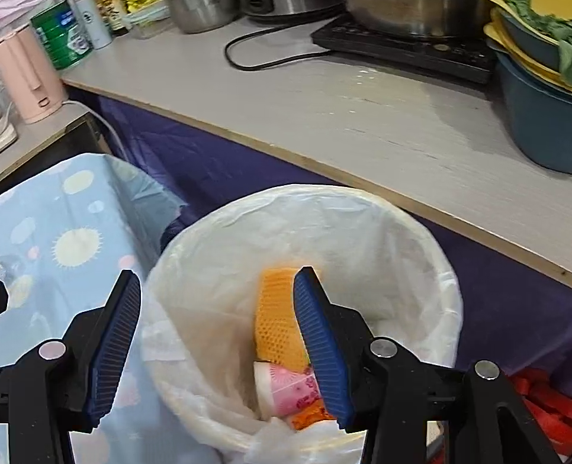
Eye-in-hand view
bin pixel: (404, 229)
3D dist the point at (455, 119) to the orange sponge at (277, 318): 302 mm
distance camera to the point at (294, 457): 197 mm
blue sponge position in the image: Not in view
